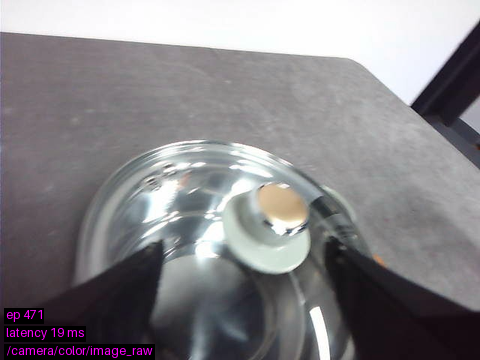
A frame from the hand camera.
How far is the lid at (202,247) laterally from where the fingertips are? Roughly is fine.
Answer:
Left 46 millimeters.
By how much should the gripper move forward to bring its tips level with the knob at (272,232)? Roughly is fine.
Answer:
90 millimeters.
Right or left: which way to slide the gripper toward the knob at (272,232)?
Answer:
Right.
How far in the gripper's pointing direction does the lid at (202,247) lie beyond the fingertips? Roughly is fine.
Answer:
201 millimeters.
